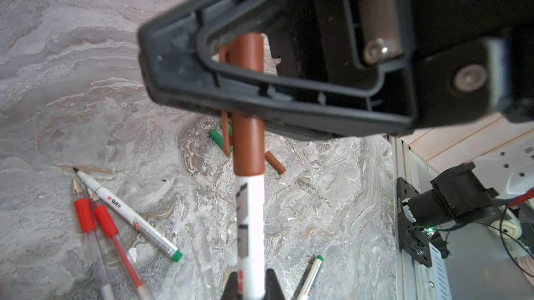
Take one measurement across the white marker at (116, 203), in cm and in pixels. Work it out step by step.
True size ≈ 13.4 cm
Edge pixels: (73, 167), (180, 258)
Size in the image = √((180 − 73)² + (258 − 167)²) = 140 px
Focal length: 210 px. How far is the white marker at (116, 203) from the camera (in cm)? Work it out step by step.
Depth = focal length × true size ÷ size in the image = 210 × 13.4 ÷ 140 = 20.1 cm
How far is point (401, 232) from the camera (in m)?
0.396
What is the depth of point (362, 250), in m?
0.332
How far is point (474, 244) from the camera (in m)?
0.515
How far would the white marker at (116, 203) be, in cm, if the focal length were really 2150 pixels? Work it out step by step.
Depth = focal length × true size ÷ size in the image = 2150 × 13.4 ÷ 140 = 205.8 cm
